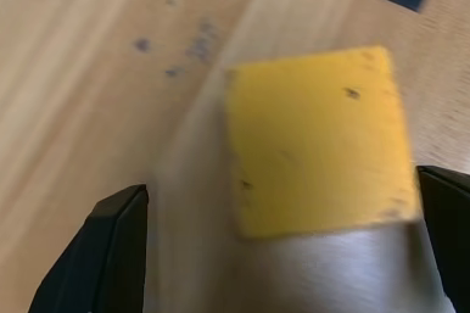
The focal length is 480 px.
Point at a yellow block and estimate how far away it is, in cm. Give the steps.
Location: (319, 145)
Opposite edges: (308, 57), (331, 230)
Span in pixels = √((331 - 308)² + (230 - 57)²) = 175 px
Physical span ≈ 4.4 cm
Depth = focal length × physical span / span in pixels = 480 × 4.4 / 175 = 12.1 cm
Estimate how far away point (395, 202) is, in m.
0.11
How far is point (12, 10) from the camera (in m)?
0.17
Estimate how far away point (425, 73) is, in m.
0.15
